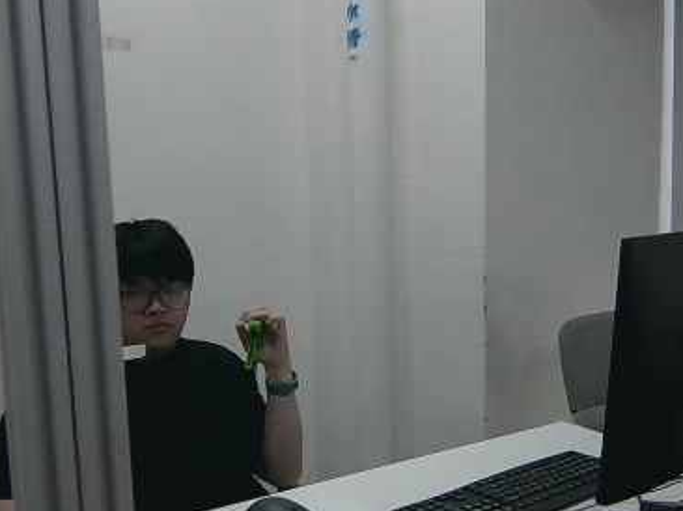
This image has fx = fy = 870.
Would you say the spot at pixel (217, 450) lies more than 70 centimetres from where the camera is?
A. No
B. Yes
B
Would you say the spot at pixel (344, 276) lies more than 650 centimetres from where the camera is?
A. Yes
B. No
B
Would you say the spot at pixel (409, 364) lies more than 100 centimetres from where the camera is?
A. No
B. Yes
B
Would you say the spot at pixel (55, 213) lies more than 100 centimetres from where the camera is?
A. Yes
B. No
B
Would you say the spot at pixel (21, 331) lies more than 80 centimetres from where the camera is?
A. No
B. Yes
A
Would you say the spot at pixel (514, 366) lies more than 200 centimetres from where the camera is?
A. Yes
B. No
A
